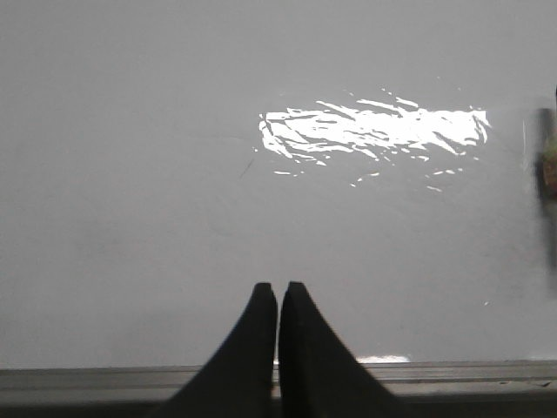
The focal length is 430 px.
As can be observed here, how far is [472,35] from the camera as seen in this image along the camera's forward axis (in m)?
0.350

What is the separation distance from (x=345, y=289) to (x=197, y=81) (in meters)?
0.177

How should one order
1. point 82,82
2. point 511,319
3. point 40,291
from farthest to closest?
point 82,82 → point 511,319 → point 40,291

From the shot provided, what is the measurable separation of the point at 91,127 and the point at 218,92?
0.290 ft

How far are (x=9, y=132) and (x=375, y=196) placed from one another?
24.4 cm

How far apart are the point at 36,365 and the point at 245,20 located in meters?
0.269

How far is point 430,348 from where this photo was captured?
265mm

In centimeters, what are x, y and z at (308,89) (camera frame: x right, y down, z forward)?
(2.2, -7.5, 31.6)

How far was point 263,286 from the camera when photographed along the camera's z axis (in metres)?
0.106

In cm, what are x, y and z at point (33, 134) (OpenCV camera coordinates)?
(-15.9, -3.7, 28.1)

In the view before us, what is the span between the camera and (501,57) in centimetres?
34.5

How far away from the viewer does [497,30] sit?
0.354m

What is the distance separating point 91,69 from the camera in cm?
30.2

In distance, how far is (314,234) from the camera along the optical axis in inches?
10.99

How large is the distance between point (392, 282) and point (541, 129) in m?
0.169

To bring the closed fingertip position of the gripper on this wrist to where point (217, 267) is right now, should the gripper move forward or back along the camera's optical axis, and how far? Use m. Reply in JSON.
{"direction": "forward", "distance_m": 0.150}

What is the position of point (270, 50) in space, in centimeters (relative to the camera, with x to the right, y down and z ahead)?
(-0.7, -10.7, 32.4)

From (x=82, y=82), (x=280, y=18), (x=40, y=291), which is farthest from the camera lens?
(x=280, y=18)

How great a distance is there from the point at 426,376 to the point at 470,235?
96 mm

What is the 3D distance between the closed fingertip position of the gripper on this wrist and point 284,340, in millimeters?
22

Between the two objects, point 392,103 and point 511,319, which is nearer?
point 511,319

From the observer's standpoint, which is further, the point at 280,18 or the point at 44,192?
the point at 280,18

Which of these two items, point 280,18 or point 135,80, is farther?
point 280,18

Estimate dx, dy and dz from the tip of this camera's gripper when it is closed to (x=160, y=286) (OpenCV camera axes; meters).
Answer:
(-0.071, 0.024, 0.143)

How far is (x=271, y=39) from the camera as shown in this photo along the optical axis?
0.328 m

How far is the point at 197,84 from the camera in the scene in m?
0.307

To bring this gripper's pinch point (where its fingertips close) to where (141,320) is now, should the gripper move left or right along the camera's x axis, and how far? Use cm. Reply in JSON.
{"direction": "left", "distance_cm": 8.0}
